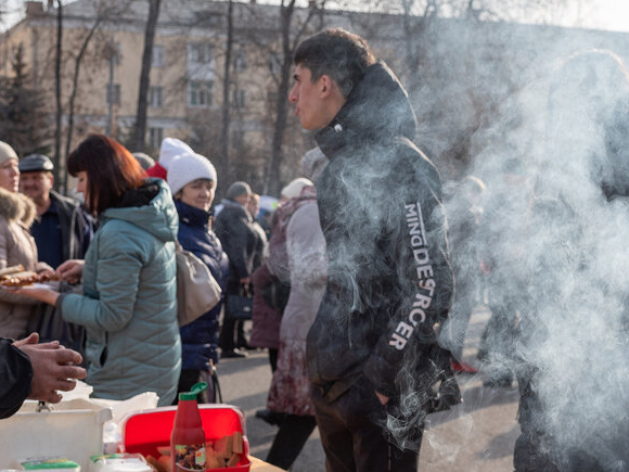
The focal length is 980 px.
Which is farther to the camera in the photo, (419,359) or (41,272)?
(41,272)

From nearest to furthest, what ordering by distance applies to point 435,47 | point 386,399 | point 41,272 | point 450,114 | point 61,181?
point 386,399, point 41,272, point 450,114, point 435,47, point 61,181

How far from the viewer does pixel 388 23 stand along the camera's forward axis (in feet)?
69.1

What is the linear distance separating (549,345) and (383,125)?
99cm

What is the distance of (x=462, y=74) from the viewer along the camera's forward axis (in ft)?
41.9

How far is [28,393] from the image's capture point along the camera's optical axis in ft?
7.38

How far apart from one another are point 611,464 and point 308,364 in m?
1.09

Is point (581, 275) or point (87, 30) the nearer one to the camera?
point (581, 275)

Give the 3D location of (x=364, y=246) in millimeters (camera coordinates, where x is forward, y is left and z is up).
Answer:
(3354, -174, -37)

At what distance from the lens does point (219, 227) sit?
10.9m

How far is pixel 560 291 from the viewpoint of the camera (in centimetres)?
353

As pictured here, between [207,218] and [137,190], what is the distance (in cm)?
127

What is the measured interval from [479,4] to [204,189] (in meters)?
6.82

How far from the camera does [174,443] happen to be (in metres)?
2.96

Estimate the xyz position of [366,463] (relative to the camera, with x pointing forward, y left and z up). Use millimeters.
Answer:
(3428, -182, -802)

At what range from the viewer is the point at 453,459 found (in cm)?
720

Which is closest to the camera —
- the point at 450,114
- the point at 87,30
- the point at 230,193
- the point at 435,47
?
the point at 450,114

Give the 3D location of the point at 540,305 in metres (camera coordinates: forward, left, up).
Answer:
(3.58, -0.84, -0.26)

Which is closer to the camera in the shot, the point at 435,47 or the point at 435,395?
the point at 435,395

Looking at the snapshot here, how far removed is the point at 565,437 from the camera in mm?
3390

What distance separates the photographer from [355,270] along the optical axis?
3.34m

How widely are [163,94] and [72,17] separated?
25.6 meters

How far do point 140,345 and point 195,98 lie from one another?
48139mm
